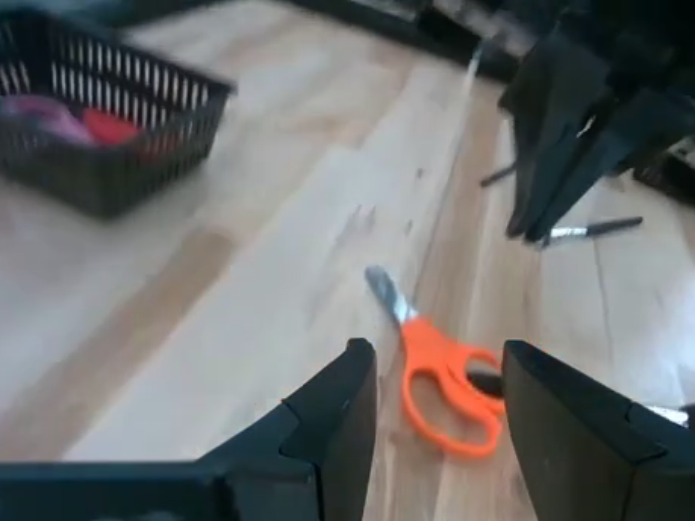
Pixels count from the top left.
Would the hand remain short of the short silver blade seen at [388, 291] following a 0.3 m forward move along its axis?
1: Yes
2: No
2
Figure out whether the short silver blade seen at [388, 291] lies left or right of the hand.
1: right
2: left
2
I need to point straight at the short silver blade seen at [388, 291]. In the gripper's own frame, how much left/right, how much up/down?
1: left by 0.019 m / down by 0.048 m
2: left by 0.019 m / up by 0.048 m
1
